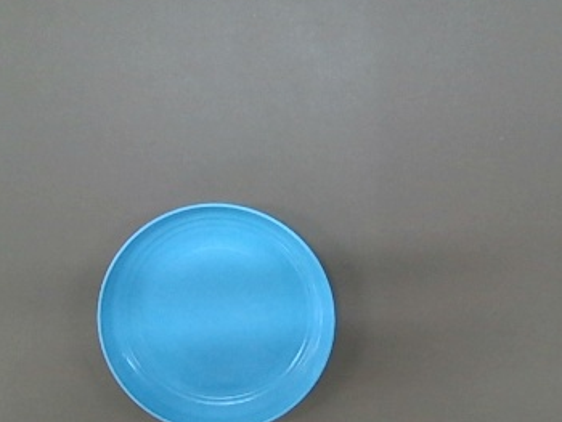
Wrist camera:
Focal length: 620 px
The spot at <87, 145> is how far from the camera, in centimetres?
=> It's about 52.3 centimetres away.
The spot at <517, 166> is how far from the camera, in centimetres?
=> The depth is 52.9 centimetres.
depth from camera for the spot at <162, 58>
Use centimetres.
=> 51.5 centimetres, roughly.
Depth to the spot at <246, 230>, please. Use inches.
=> Somewhere near 20.7 inches.
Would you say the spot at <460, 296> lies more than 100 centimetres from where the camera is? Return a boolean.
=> false
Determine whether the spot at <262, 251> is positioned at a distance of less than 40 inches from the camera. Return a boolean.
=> true
